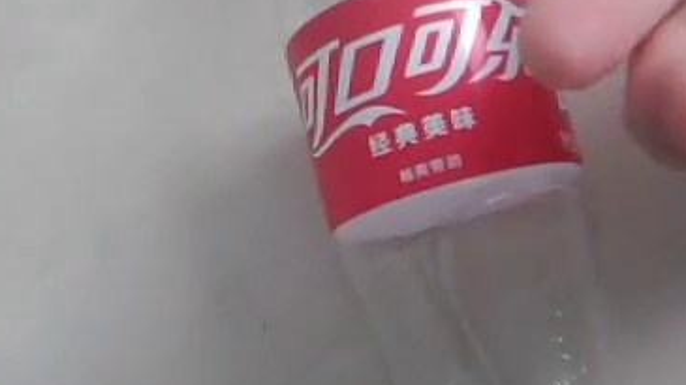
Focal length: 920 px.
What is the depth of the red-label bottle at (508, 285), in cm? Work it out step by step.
Actual span ≈ 6.2 cm
Opposite edges: (369, 322), (591, 264)
Apparent span = √((591 - 369)² + (322 - 264)²) = 229 px
Depth = focal length · actual span / apparent span = 920 · 6.2 / 229 = 24.9 cm
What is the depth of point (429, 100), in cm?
19.3
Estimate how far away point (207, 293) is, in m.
0.256
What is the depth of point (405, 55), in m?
0.194
